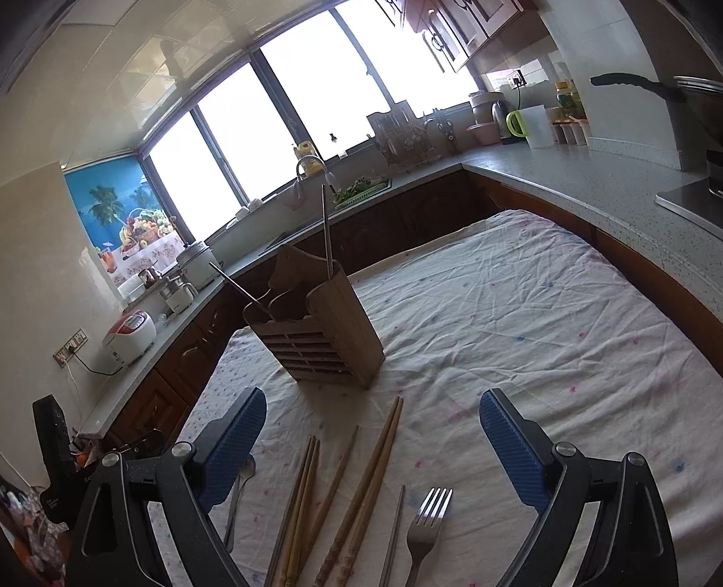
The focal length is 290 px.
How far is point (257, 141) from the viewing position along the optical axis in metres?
1.847

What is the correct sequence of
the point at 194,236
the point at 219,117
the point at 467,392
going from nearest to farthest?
the point at 467,392, the point at 219,117, the point at 194,236

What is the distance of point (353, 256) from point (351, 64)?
4.646ft

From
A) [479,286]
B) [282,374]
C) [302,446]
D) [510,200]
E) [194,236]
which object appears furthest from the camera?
[194,236]

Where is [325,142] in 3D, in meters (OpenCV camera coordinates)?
(-0.253, -1.061, 1.797)

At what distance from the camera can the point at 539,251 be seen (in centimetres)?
38.4

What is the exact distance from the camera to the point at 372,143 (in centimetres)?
163.8

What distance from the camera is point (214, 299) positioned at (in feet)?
4.719

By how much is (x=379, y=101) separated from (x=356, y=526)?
6.871ft

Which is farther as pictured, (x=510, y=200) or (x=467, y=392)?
(x=510, y=200)

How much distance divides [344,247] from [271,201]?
0.829m

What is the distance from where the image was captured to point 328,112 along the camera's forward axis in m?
1.707

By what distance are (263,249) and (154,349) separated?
888 mm

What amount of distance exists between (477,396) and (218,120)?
2459 mm

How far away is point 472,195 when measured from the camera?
1.189 m

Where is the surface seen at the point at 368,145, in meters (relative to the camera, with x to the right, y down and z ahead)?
(0.036, -0.938, 1.642)

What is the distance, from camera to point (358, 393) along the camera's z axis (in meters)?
0.334

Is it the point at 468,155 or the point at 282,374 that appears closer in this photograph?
the point at 282,374

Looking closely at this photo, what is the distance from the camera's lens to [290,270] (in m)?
0.367

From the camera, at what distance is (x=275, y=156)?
74.79 inches

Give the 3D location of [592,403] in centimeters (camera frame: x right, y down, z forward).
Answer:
(19.3, 9.0, 16.8)

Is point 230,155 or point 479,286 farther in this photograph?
point 230,155

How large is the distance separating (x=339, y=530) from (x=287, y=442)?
5.91 inches
